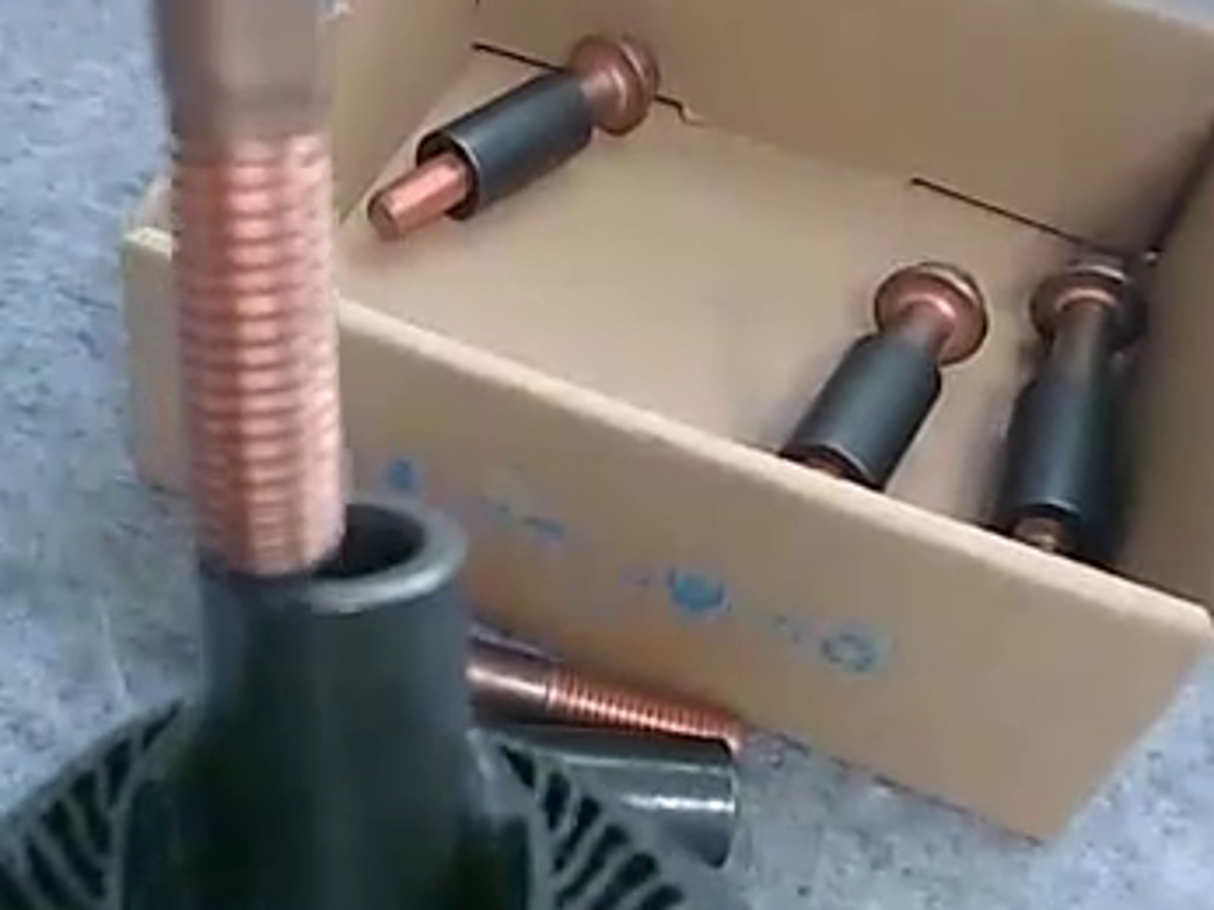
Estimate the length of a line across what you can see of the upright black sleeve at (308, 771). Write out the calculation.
True size ~ 1.9 cm
Endpoints: (201, 771), (481, 771)
Size in the image = 481 - 201 = 280 px
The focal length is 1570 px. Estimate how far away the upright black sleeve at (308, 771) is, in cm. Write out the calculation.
Depth = focal length * true size / size in the image = 1570 * 1.9 / 280 = 10.7 cm
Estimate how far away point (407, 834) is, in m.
0.106
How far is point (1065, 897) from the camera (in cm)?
22.3
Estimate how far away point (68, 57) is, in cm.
33.8
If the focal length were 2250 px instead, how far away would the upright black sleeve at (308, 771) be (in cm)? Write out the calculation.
Depth = focal length * true size / size in the image = 2250 * 1.9 / 280 = 15.3 cm
